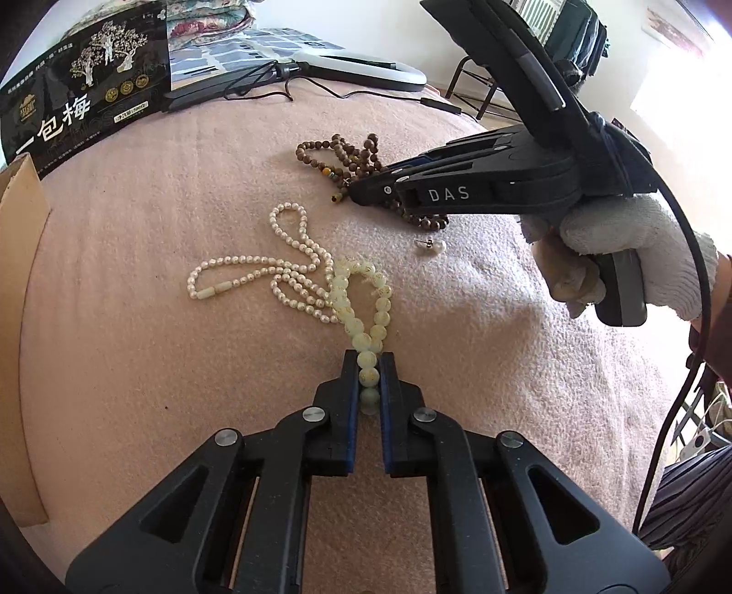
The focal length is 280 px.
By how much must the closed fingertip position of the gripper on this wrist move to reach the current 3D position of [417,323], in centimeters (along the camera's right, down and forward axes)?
(2.6, -1.7, 1.3)

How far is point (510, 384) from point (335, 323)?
10.2 centimetres

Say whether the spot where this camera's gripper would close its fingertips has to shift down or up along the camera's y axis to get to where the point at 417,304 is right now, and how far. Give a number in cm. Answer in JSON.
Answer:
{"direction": "up", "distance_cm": 2.6}

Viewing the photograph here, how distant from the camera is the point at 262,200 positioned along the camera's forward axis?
166mm

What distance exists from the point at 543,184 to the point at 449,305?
8.8 centimetres

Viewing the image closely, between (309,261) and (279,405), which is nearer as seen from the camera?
(279,405)

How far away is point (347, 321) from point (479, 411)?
0.263 ft

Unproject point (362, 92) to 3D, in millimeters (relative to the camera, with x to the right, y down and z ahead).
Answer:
(-6, -272, 325)

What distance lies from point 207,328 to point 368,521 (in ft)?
0.361

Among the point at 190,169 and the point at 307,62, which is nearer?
the point at 190,169

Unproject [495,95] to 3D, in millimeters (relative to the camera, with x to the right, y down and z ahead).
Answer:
(1062, -1596, 1757)

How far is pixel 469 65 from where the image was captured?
1.405 m

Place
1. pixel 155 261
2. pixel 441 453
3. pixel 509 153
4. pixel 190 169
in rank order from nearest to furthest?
pixel 441 453 < pixel 509 153 < pixel 155 261 < pixel 190 169

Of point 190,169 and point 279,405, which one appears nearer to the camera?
point 279,405

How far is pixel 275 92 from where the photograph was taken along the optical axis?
10.76 inches

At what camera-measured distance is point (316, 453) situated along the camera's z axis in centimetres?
6.6

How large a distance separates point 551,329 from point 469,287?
0.073 meters

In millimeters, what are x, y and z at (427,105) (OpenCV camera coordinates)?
(91, -278, 358)

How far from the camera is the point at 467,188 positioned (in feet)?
0.341

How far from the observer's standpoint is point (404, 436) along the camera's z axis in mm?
72

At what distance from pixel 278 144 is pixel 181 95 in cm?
16.1

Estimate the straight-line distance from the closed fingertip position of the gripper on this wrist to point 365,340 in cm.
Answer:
1.3

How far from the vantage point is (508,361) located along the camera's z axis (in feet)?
0.475

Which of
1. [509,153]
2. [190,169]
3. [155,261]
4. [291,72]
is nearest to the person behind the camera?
[509,153]

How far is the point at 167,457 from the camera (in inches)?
3.07

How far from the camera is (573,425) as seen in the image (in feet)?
0.421

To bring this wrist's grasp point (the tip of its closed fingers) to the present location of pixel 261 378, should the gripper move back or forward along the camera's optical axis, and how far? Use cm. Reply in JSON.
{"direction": "back", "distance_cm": 2.1}
